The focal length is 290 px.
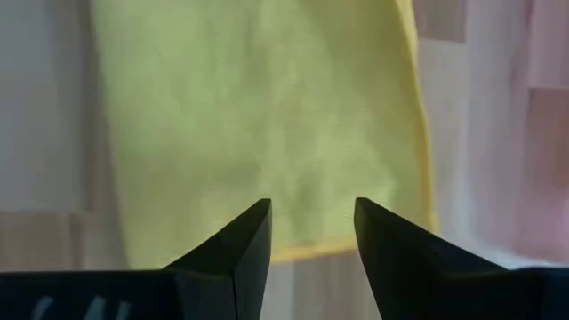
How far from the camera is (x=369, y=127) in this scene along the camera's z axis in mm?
146

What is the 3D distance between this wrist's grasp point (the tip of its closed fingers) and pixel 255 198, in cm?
3.7

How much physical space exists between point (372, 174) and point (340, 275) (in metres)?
0.053

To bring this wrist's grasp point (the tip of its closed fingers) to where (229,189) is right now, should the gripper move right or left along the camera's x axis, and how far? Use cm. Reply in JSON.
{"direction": "left", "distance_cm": 3.7}

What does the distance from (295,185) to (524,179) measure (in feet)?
0.450

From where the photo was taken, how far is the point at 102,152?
122 millimetres

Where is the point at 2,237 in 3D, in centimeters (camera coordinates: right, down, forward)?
(-11.5, 3.1, 11.6)

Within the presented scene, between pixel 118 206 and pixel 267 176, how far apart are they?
6.6 centimetres

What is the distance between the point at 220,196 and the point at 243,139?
0.093 feet

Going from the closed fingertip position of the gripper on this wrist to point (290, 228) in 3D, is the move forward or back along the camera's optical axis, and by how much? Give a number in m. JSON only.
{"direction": "forward", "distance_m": 0.030}

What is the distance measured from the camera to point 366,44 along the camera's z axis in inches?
5.65

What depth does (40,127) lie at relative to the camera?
11.7 centimetres

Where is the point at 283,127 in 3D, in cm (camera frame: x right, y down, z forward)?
(-0.2, -1.6, 13.7)

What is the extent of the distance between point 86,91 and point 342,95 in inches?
4.46

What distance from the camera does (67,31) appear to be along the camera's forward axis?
0.384ft

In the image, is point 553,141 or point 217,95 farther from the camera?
point 553,141

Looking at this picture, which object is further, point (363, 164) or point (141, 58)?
point (363, 164)

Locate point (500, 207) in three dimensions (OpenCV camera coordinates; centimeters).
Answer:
(12.2, 2.7, 16.4)

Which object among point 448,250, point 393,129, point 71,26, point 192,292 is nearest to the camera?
point 192,292

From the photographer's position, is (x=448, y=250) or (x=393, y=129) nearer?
(x=448, y=250)

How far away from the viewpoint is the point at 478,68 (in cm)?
15.8

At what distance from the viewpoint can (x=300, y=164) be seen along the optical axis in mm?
139

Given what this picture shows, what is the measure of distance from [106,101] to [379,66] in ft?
0.417

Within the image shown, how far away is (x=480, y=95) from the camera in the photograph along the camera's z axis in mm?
159

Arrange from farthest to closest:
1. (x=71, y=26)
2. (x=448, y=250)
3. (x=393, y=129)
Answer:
(x=393, y=129) → (x=71, y=26) → (x=448, y=250)

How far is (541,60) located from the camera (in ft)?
0.544

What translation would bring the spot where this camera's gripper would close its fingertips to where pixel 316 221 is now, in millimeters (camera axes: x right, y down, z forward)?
(3, 11, 32)
